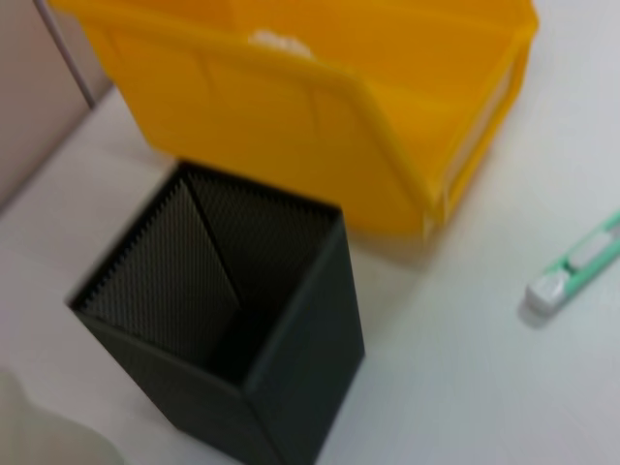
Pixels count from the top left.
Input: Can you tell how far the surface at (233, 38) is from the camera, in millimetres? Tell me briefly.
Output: The surface at (233, 38) is at a depth of 253 millimetres.
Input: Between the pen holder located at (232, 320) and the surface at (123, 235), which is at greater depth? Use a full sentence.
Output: Comparing the surface at (123, 235) and the pen holder located at (232, 320), the more distant object is the pen holder located at (232, 320).
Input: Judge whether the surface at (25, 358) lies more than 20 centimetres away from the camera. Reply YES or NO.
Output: YES
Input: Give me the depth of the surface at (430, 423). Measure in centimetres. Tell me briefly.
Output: The surface at (430, 423) is at a depth of 26.3 centimetres.
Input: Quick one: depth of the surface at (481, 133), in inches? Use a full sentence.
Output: The surface at (481, 133) appears at a camera distance of 12.2 inches.
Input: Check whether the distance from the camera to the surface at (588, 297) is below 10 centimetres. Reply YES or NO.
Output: NO
